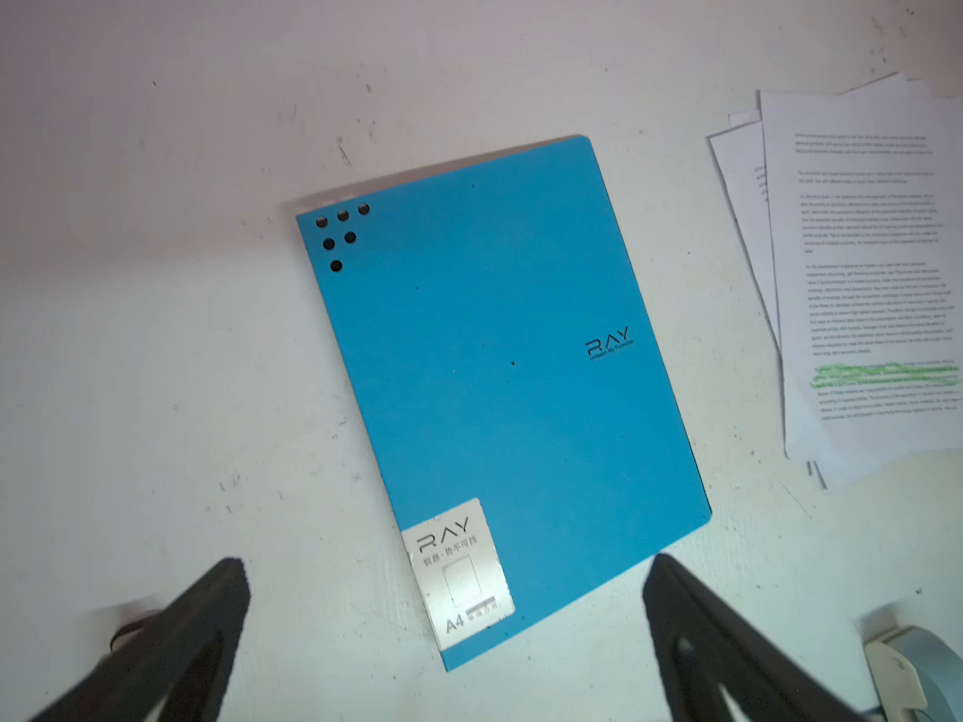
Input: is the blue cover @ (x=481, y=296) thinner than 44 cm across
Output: yes
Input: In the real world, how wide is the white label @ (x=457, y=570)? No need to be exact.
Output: approximately 6 cm
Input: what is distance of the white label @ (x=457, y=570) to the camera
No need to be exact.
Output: approximately 28 cm
